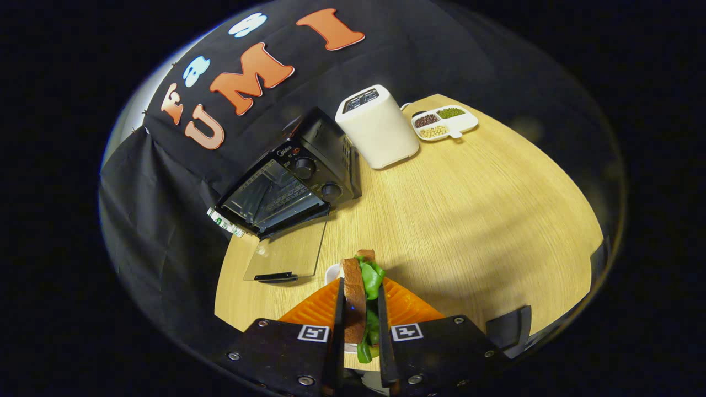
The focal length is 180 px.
depth of the white two-slot toaster at (378, 127)	27.9 cm
depth reading for the wooden table at (469, 220)	21.5 cm
camera-nearest of point (458, 96) and point (475, 287)	Point (475, 287)
more distant: point (313, 330) or point (415, 89)	Point (415, 89)
point (247, 286) z distance from camera	41.4 cm
Euclidean the white two-slot toaster at (378, 127)–point (259, 264)	48.7 cm
sensor-to-point (418, 79) distance	46.1 cm
camera depth of point (259, 264)	42.7 cm
